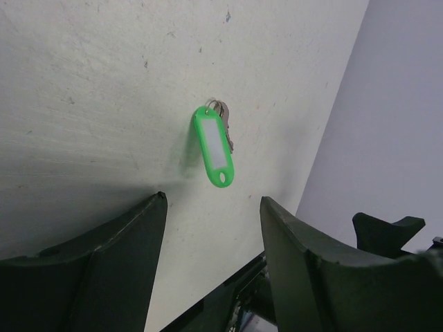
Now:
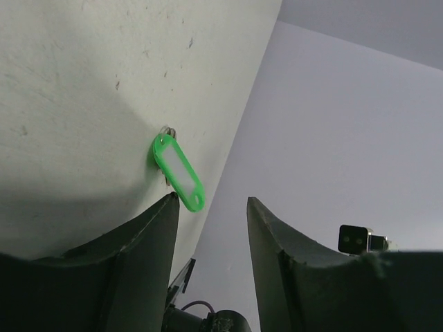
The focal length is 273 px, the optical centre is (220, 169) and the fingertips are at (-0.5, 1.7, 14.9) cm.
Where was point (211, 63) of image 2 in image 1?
[266, 31]
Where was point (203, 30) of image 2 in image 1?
[242, 2]
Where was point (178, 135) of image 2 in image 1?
[232, 106]
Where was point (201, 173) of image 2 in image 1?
[276, 146]
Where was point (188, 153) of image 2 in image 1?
[252, 126]
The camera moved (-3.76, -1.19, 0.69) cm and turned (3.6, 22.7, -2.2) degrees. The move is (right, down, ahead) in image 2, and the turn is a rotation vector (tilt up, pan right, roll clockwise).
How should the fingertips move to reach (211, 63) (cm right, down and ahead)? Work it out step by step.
Match in image 1: (266, 31)
Lens distortion: small
Corrected for the turn = (266, 31) rotated by (-3.6, -22.7, 2.2) degrees = (161, 51)
Shift in x = 161 - 211 = -50 px
Pixels from centre = 161 - 220 = -59 px
Depth = (focal length * move right - pixels from centre * move ahead) / shift = (273 * (-3.76) - (-59) * 0.69) / (-50) = (-1026.48 - (-40.71)) / (-50) = -985.77 / (-50) = 19.7 cm
Right of the camera = (x - centre x) * depth / focal length = (211 - 220) * 19.7 / 273 = -0.6 cm
Down from the camera = (y - centre y) * depth / focal length = (63 - 169) * 19.7 / 273 = -7.6 cm
Offset = (right, down, depth) - fingertips = (-0.6, -7.6, 19.7) - (-0.5, 1.7, 14.9) = (-0.1, -9.3, 4.8) cm
Would the fingertips close on that exact spot? no
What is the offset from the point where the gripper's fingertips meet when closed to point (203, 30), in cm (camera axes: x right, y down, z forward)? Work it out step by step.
Match in image 1: (242, 2)
Lens distortion: small
Corrected for the turn = (242, 2) rotated by (-3.6, -22.7, 2.2) degrees = (138, 17)
Shift in x = 138 - 203 = -65 px
Pixels from centre = 138 - 220 = -82 px
Depth = (focal length * move right - pixels from centre * move ahead) / shift = (273 * (-3.76) - (-82) * 0.69) / (-65) = (-1026.48 - (-56.58)) / (-65) = -969.9 / (-65) = 14.9 cm
Right of the camera = (x - centre x) * depth / focal length = (203 - 220) * 14.9 / 273 = -0.9 cm
Down from the camera = (y - centre y) * depth / focal length = (30 - 169) * 14.9 / 273 = -7.6 cm
Offset = (right, down, depth) - fingertips = (-0.9, -7.6, 14.9) - (-0.5, 1.7, 14.9) = (-0.4, -9.3, 0.0) cm
Would the fingertips close on that exact spot? no
